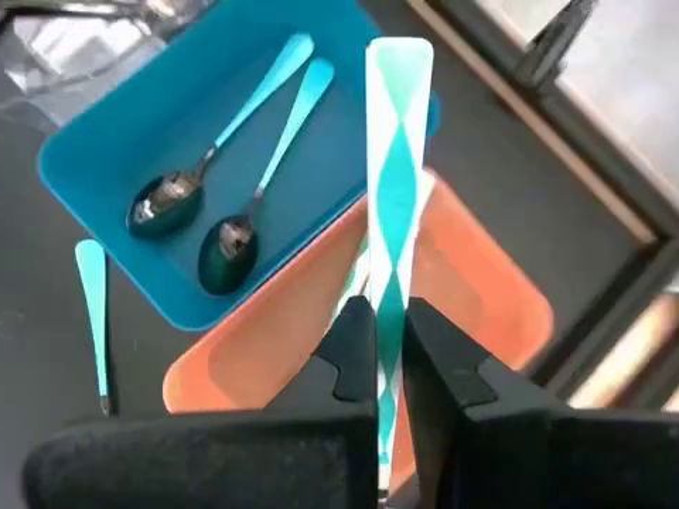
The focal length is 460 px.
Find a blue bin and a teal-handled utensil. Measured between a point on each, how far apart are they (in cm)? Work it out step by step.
Blue bin: pixel (147, 132), depth ≈ 28.1 cm
Teal-handled utensil: pixel (228, 253), depth ≈ 28.4 cm
Offset across the image ≈ 8.9 cm
Depth offset = 28.4 - 28.1 = 0.3 cm
Distance = sqrt(offset across the image^2 + depth offset^2) = sqrt(8.9^2 + 0.3^2) = 8.9 cm
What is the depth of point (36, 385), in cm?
28.5
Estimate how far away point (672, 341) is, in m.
0.322
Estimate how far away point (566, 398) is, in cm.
30.8
